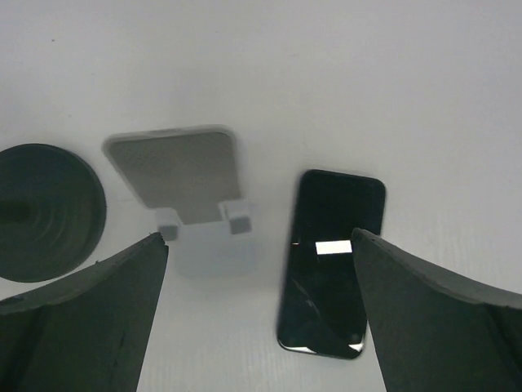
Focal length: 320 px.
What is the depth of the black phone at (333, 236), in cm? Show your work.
True size ≈ 14.5 cm
Edge pixels: (317, 353), (343, 174)
Size in pixels = sqrt((343 - 317)^2 + (353 - 174)^2) = 181 px
Depth = focal length * true size / size in pixels = 320 * 14.5 / 181 = 25.6 cm
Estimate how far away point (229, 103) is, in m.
0.269
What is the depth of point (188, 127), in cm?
26.8
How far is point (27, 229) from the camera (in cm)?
24.3
